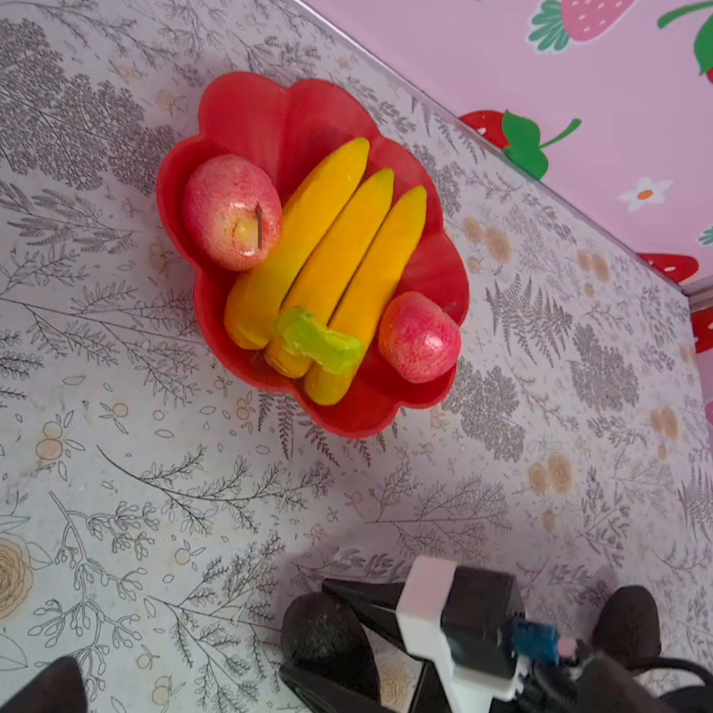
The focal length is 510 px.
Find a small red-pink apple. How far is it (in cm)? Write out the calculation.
Location: (229, 202)
Edges: (199, 244), (268, 176)
Apparent size = sqrt((268 - 199)**2 + (244 - 176)**2) = 97 px
Real size ~ 5.6 cm
Distance from the camera = focal length * real size / apparent size = 510 * 5.6 / 97 = 29.4 cm
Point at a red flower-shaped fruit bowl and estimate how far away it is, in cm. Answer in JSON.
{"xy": [284, 127], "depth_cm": 38.1}
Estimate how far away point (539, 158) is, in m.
0.651
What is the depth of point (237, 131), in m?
0.354
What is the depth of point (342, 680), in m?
0.295
